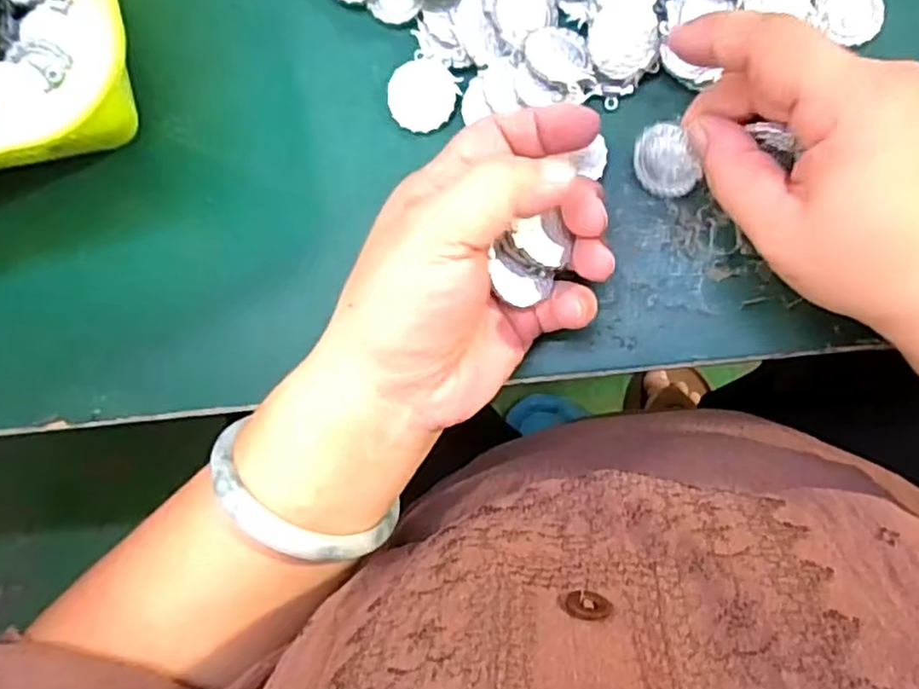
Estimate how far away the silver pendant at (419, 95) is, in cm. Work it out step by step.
Edges: (423, 57), (423, 134)
Real span: about 3.2 cm
Span in the image = 134 - 57 = 77 px
Focal length: about 680 px
Distance from the camera = focal length * real span / span in the image = 680 * 3.2 / 77 = 28.3 cm
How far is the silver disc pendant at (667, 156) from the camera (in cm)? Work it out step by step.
Edges: (667, 122), (667, 199)
Real span: about 3.0 cm
Span in the image = 199 - 122 = 77 px
Distance from the camera = focal length * real span / span in the image = 680 * 3.0 / 77 = 26.5 cm
